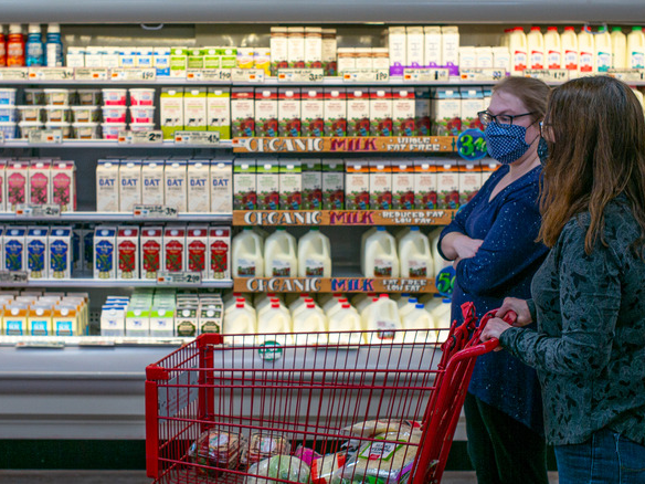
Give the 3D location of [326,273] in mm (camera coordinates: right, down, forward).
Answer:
(20, 163, 3960)

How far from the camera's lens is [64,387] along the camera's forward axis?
11.7ft

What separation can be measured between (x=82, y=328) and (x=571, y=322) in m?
3.06

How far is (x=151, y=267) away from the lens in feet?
13.0

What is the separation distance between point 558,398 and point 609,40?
2942 mm

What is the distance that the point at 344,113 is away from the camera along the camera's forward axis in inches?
154

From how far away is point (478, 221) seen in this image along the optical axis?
2.26 meters

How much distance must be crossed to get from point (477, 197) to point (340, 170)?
1623mm

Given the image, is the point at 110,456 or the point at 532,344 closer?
the point at 532,344

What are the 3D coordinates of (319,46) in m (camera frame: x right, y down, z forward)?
(-0.01, -1.00, 3.91)

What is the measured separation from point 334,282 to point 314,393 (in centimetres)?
59

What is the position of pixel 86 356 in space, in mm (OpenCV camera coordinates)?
(-1118, 542, 3612)

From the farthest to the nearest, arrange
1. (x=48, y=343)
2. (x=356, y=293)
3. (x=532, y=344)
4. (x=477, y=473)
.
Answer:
(x=356, y=293) → (x=48, y=343) → (x=477, y=473) → (x=532, y=344)

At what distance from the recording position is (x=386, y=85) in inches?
158

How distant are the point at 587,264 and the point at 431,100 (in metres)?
2.65

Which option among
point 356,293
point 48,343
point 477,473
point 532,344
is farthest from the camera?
point 356,293

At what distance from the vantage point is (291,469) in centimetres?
179

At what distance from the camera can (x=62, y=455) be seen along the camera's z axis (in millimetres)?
3680

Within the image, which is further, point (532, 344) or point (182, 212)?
point (182, 212)

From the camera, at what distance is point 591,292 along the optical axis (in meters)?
1.47

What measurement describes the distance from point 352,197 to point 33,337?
1.73 meters

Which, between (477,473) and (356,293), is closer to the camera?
(477,473)

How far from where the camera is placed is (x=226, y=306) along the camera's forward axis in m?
4.05
